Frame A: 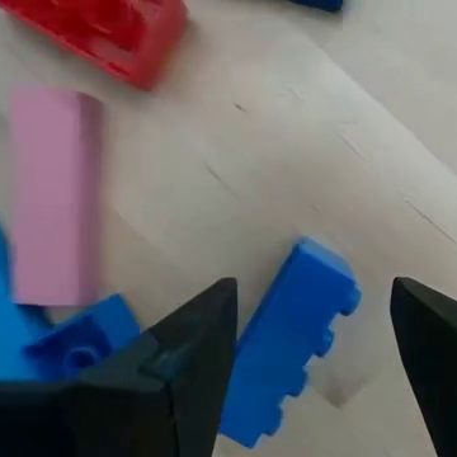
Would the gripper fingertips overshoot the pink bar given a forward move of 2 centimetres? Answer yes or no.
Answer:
no
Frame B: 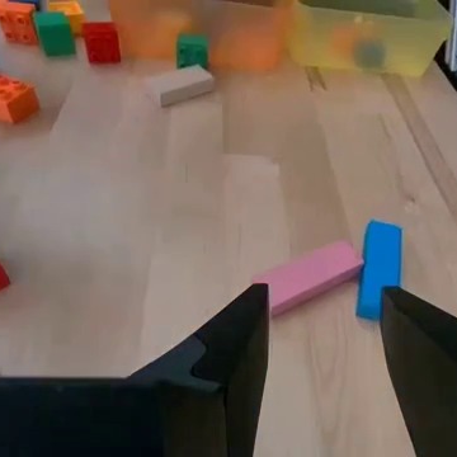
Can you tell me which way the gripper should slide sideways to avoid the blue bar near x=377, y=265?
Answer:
left
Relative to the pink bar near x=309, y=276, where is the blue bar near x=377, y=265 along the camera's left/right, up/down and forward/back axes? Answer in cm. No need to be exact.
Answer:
5 centimetres right, then 1 centimetre up, then 1 centimetre forward
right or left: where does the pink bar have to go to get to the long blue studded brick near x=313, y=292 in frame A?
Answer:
right
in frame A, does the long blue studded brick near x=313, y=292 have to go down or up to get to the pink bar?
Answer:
up
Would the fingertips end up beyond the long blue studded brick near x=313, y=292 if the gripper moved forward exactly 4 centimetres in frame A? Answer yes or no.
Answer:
yes
